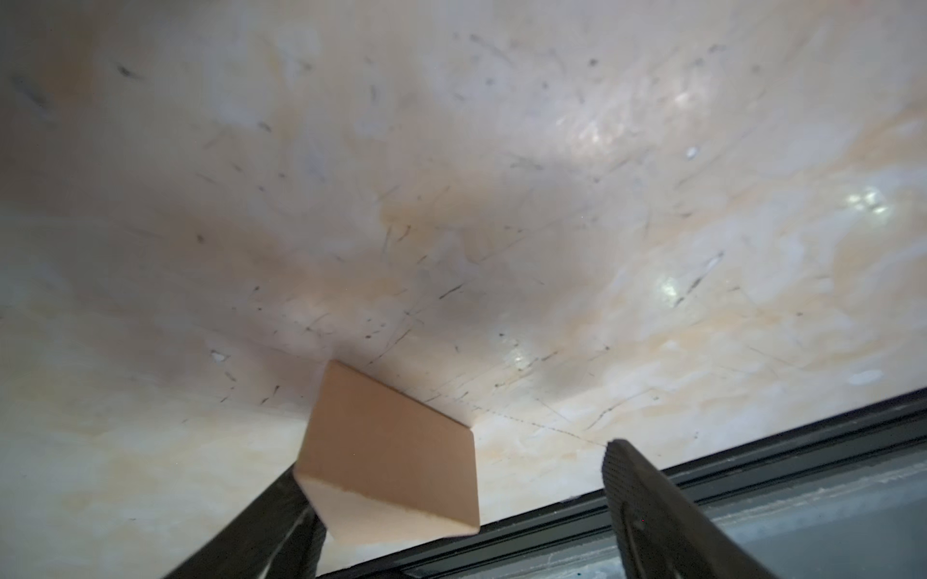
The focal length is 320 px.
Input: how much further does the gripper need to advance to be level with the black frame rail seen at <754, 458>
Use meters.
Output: 0.034m.
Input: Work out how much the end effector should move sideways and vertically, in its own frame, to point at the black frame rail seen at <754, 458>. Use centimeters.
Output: Right 13.1cm, down 4.7cm.
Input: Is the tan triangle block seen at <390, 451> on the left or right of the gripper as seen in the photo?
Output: Left.
